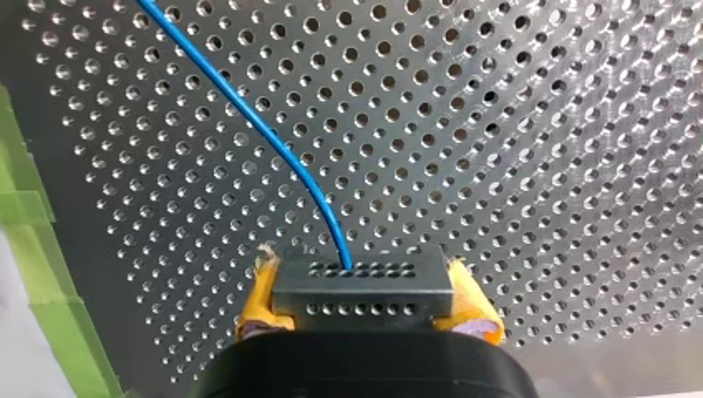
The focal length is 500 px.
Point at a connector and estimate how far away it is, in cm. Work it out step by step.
Pixel: (363, 277)
Edges: (272, 297), (449, 286)
Apparent size = √((449 − 272)² + (297 − 286)²) = 177 px
Physical size ≈ 4.3 cm
Depth = focal length × physical size ÷ apparent size = 500 × 4.3 ÷ 177 = 12.1 cm
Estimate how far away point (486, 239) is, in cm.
34.8
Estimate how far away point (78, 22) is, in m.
0.301
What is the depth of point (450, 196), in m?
0.336
